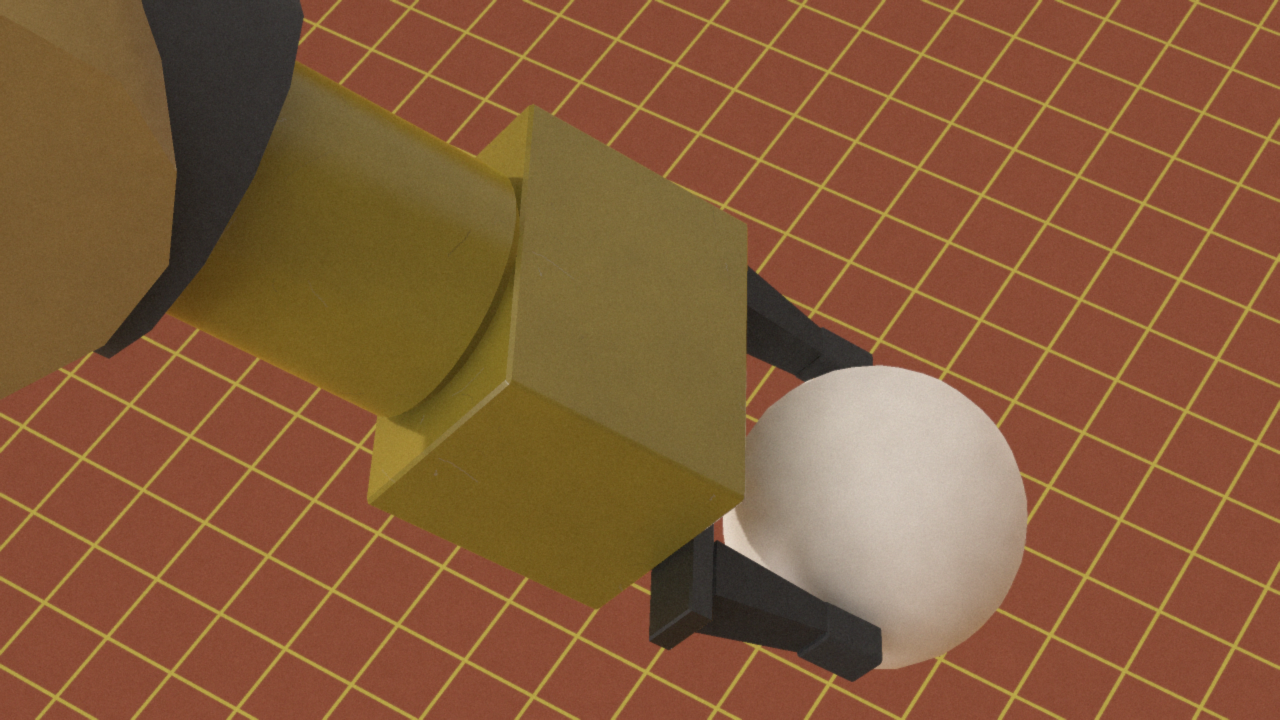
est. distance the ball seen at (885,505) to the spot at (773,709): 25.4 centimetres.
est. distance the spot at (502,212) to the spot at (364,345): 3.8 centimetres.
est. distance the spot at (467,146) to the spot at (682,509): 43.2 centimetres.
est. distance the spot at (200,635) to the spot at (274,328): 33.3 centimetres.
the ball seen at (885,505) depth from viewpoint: 55.5 centimetres.
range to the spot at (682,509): 52.6 centimetres.
